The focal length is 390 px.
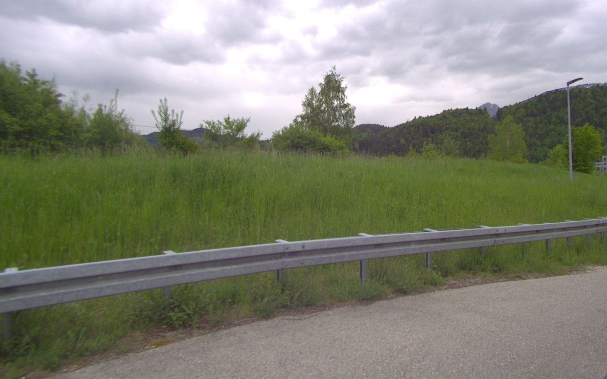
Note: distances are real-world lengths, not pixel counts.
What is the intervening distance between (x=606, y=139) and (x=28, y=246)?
54.6 metres

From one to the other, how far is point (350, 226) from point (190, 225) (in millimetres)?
3124

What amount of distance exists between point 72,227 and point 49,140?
6979 millimetres

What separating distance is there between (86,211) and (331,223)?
14.0ft

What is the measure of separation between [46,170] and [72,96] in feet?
30.9

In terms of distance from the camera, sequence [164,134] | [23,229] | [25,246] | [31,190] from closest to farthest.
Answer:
[25,246] → [23,229] → [31,190] → [164,134]

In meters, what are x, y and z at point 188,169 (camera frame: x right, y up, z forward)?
(-2.48, 0.43, 8.47)

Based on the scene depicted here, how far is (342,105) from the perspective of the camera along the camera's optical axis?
4274 cm

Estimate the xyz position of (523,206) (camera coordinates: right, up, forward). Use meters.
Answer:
(6.99, -0.50, 12.22)

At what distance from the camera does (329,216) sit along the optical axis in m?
8.21

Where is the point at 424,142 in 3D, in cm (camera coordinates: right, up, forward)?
(1269, 477, 4025)

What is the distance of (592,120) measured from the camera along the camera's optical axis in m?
42.9

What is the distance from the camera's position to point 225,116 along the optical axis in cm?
1785

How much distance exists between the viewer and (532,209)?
12089 mm

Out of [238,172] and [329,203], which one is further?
[238,172]

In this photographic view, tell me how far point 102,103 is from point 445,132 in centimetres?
3366

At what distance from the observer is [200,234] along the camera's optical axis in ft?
21.1

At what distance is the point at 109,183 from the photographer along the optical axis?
23.4 ft

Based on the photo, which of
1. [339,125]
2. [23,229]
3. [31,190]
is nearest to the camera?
[23,229]

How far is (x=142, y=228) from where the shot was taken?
6.34 meters

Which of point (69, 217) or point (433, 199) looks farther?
point (433, 199)

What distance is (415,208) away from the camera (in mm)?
9621
